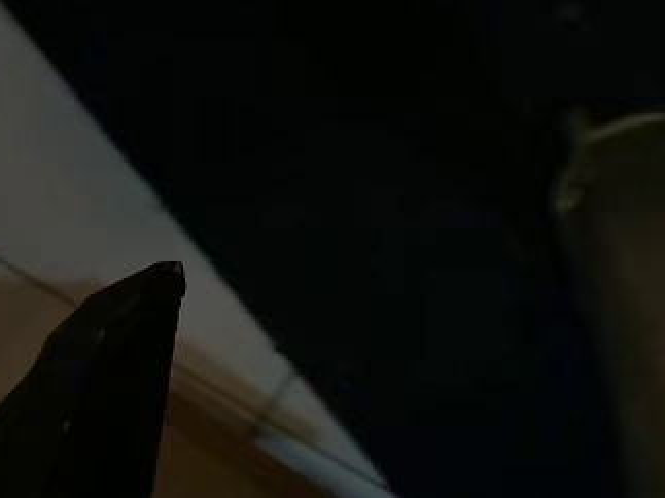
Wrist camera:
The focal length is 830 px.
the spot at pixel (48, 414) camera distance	3 inches
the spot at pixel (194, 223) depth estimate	28 inches
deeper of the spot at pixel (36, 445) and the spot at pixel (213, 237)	the spot at pixel (213, 237)
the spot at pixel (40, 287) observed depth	29 inches
